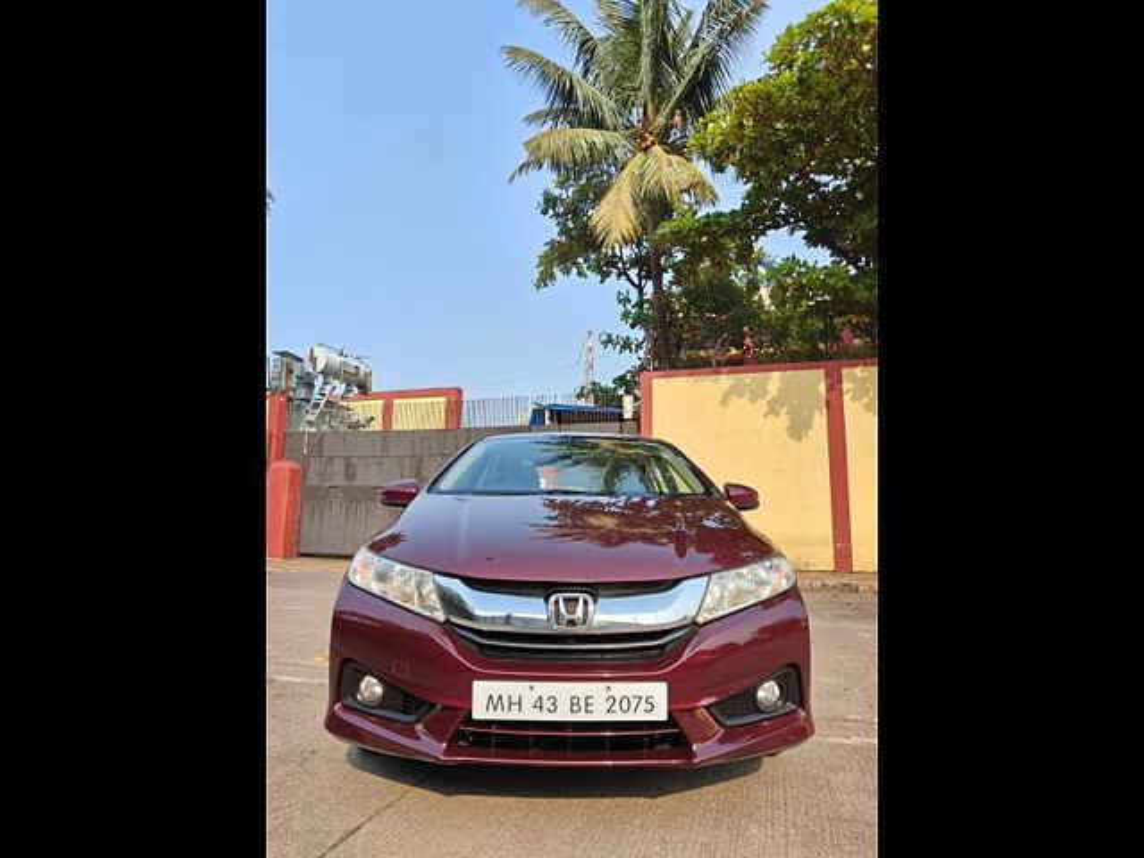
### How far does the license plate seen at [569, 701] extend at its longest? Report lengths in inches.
approximately 23.5 inches

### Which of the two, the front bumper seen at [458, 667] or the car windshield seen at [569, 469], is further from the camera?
the car windshield

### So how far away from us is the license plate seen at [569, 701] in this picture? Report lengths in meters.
approximately 2.715 meters

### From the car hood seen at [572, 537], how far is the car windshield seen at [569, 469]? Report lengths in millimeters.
approximately 1030 millimeters

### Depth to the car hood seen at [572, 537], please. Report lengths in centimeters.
approximately 312.8 centimeters

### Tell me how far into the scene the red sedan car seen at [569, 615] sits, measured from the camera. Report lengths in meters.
approximately 2.799 meters

